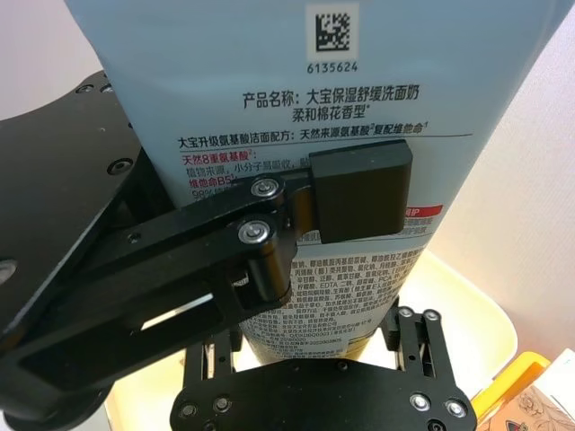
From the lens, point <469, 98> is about 0.061 metres away.
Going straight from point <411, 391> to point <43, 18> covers 0.556 metres.
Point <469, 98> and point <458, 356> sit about 0.355 metres from each other.
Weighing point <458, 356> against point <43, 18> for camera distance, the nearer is point <458, 356>.
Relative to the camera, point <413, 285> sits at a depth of 0.432 metres.
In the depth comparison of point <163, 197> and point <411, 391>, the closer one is point <163, 197>.
